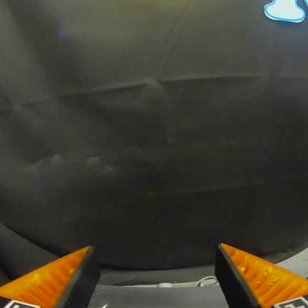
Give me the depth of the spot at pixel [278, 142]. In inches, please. 25.8
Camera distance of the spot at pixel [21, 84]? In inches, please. 18.4
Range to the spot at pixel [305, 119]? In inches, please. 24.4
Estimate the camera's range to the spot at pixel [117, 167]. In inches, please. 24.9
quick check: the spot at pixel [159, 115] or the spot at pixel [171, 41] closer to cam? spot at pixel [171, 41]
